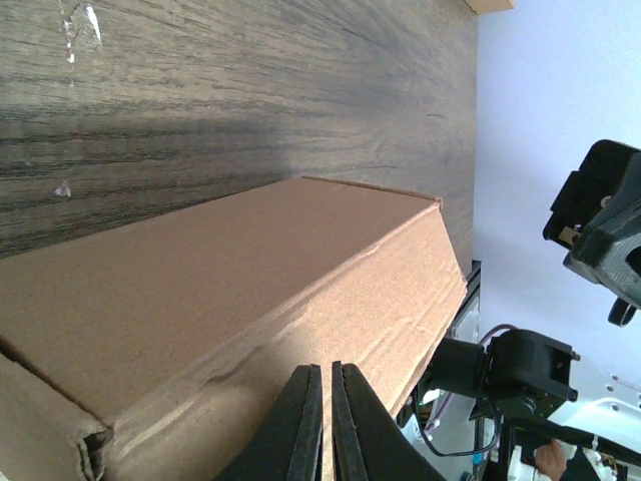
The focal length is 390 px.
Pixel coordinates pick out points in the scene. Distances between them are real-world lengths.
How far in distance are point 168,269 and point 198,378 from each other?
1.90 inches

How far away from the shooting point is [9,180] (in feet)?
0.414

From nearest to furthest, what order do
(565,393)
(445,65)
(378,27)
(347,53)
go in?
1. (347,53)
2. (378,27)
3. (565,393)
4. (445,65)

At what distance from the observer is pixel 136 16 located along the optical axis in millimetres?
157

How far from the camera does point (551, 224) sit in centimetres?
24.0

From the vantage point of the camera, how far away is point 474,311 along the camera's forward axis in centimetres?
72.5

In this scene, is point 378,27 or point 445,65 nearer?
point 378,27

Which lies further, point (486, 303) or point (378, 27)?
point (486, 303)

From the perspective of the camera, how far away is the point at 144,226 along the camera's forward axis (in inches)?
6.12

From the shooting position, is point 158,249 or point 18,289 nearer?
point 18,289

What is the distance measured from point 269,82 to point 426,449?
51.8cm

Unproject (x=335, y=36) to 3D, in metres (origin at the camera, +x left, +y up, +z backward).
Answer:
(-0.007, 0.148, -0.278)

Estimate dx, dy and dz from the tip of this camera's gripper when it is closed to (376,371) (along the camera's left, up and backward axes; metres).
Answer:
(-0.016, -0.005, -0.029)

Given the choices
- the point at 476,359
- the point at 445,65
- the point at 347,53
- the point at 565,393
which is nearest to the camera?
the point at 347,53

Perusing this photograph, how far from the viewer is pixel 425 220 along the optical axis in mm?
178

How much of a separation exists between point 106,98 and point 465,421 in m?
0.785

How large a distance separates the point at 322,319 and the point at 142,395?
0.052 meters

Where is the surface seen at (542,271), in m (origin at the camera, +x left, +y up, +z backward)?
(-0.385, -0.048, -0.689)

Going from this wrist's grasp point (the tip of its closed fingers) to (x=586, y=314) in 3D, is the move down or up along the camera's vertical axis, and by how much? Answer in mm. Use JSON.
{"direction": "down", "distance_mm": 86}

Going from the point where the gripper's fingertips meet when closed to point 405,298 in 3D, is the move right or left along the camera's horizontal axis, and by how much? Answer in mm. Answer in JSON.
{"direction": "right", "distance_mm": 30}

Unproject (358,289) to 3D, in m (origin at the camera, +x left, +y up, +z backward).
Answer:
(-0.011, -0.014, -0.126)

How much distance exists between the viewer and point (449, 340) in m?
0.479

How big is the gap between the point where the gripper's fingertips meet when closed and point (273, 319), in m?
0.021

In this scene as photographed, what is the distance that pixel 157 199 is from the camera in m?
0.172

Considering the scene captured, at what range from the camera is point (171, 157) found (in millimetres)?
176

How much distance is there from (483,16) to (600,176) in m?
0.566

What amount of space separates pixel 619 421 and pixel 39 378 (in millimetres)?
473
